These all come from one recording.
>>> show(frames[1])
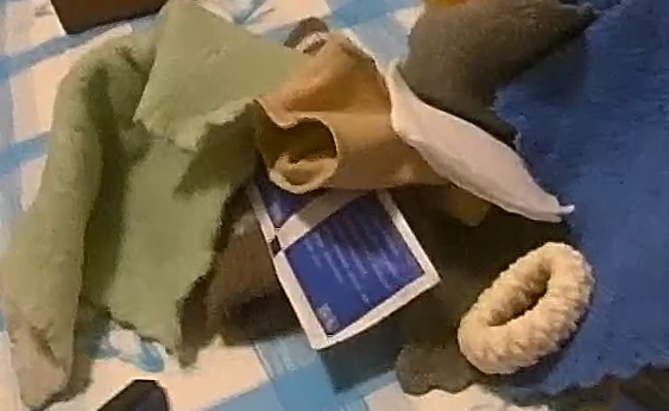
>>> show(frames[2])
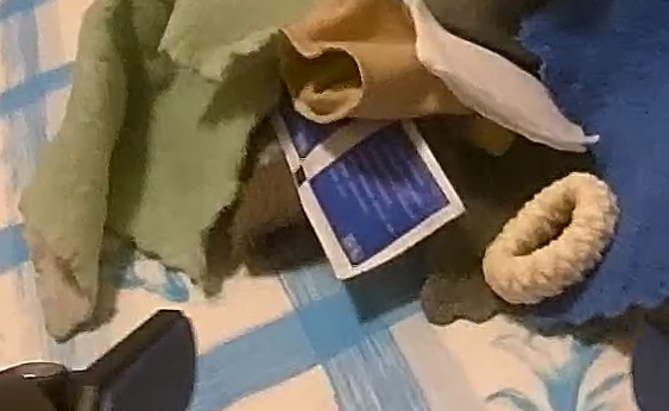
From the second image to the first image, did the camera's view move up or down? up
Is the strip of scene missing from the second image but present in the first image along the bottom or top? top
